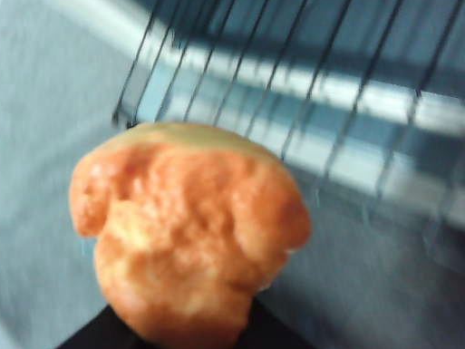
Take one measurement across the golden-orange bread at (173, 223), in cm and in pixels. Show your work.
Real size: about 4.4 cm
Opposite edges: (81, 159), (264, 286)
Size in the image = sqrt((264 - 81)^2 + (286 - 159)^2) = 223 px
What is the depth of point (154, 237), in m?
0.073
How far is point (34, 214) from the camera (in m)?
0.463
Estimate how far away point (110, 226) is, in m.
0.078
